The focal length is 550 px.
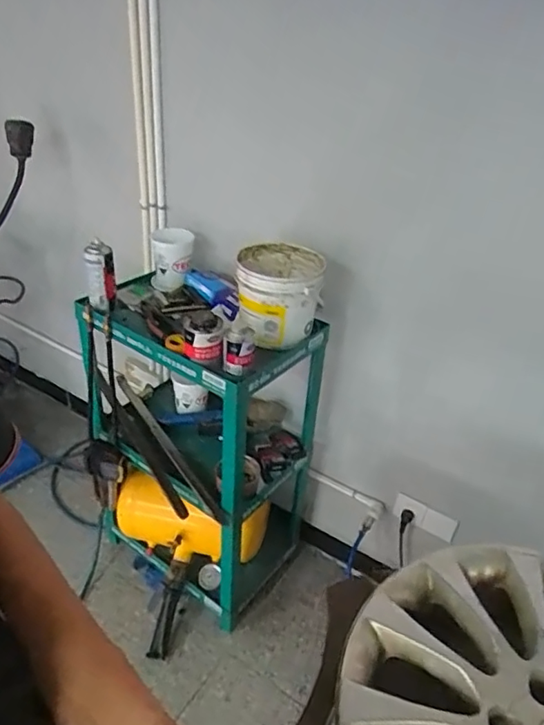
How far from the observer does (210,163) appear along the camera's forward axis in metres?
1.38

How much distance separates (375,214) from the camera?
1.14 meters

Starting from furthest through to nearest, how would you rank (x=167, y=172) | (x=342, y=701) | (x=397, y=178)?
(x=167, y=172) → (x=397, y=178) → (x=342, y=701)

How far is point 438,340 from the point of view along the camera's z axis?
130.0cm

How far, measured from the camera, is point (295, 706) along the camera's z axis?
4.667ft

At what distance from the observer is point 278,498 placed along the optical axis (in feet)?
5.66

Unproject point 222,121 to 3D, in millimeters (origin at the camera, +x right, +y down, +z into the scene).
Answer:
(-113, -549, 1254)

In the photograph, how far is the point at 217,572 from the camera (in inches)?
61.00

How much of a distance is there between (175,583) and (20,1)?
176.2 cm

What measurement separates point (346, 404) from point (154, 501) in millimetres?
617

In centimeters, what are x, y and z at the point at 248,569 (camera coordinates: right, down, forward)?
(-7.0, 62.2, 165.4)

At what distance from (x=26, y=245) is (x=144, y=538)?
1154 mm

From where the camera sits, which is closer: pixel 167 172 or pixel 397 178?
pixel 397 178

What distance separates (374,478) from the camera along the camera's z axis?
1.64m

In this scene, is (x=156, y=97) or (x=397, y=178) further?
(x=156, y=97)

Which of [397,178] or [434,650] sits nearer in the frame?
[434,650]

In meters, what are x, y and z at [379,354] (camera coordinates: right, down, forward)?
(0.289, -0.021, 1.479)

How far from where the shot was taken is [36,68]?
1689 mm

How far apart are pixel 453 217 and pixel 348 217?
281mm

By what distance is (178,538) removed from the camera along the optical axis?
1501 millimetres

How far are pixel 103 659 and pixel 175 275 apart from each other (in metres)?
1.24

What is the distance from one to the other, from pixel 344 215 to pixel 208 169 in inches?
16.46

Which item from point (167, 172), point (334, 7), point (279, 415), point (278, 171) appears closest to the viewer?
point (334, 7)
